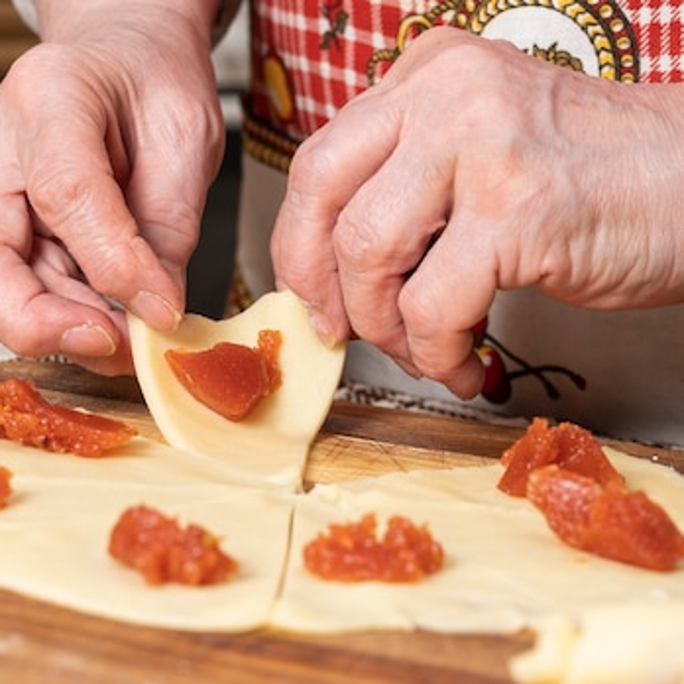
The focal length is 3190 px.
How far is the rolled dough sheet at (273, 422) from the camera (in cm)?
94.9
